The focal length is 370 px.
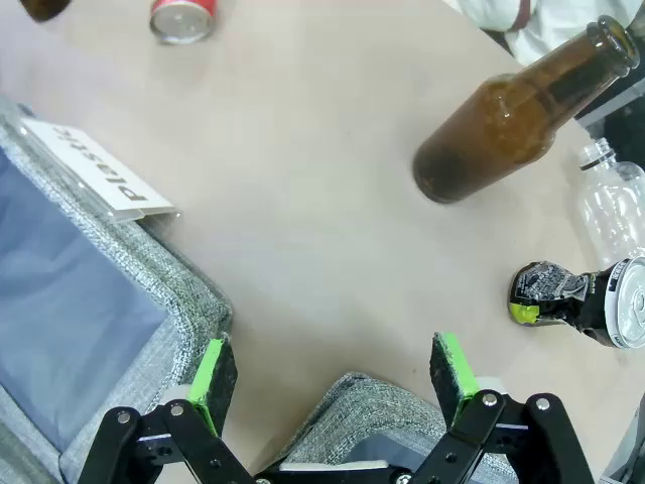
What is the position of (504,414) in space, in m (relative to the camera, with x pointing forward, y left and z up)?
(0.087, -0.051, -0.047)

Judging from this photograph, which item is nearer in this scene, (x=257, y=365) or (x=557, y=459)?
(x=557, y=459)

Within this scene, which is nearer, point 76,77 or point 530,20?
point 76,77

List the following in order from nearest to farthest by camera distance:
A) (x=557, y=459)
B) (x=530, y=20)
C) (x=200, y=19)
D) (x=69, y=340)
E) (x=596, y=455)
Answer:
(x=557, y=459)
(x=69, y=340)
(x=200, y=19)
(x=596, y=455)
(x=530, y=20)

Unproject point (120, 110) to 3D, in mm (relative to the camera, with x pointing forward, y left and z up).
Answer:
(253, 167, 113)

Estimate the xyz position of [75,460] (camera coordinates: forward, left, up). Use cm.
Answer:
(19.9, 19.0, -16.2)

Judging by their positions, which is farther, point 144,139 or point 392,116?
point 392,116

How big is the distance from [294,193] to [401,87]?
133mm

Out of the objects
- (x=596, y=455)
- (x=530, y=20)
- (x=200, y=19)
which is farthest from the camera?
(x=530, y=20)

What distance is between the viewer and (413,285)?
268mm

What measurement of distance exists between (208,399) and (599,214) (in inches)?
15.48

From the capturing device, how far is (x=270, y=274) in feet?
0.836

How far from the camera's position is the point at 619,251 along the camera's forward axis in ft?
1.006

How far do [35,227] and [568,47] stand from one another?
14.12 inches

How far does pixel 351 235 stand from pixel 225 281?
0.316 ft

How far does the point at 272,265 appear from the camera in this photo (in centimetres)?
25.6

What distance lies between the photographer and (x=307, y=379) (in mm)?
250

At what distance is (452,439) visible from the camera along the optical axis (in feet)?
0.252

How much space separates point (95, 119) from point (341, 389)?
0.948 ft

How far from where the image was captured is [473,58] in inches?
11.96

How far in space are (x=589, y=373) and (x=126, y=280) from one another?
0.421m

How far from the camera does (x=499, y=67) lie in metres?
0.308

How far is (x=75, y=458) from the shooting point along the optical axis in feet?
0.655
